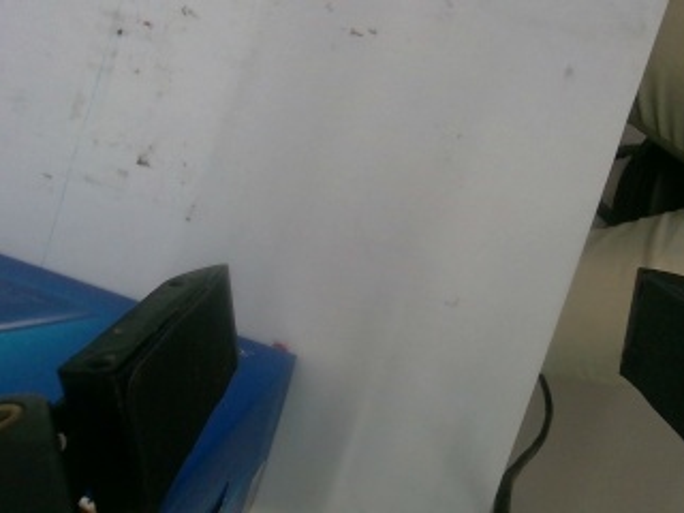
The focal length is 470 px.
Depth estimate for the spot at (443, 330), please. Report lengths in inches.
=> 10.8
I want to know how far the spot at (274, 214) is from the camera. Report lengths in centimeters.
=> 28.3
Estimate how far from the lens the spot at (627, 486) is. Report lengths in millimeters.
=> 884
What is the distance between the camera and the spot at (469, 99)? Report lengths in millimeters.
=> 266
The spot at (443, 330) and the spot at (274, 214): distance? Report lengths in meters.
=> 0.122
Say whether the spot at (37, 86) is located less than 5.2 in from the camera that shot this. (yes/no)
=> no
